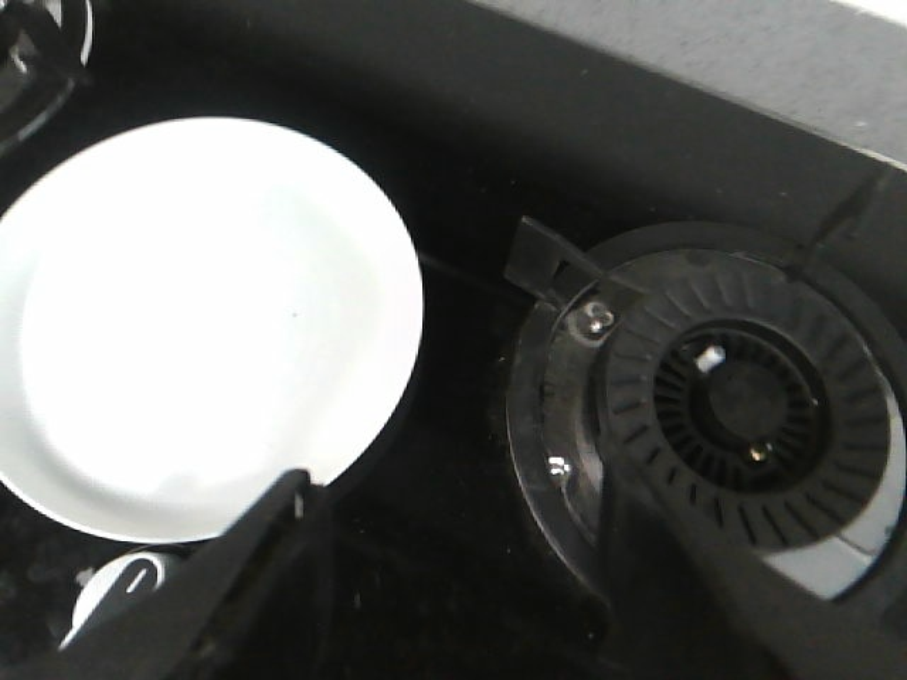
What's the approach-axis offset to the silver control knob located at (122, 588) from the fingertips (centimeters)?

Around 8.3 centimeters forward.

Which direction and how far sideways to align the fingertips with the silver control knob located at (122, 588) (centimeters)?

Close to 10.8 centimeters to the left.

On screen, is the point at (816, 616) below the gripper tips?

Yes.

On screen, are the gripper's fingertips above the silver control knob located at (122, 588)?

Yes.

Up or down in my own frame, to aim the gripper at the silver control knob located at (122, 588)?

It's down in the gripper's frame.

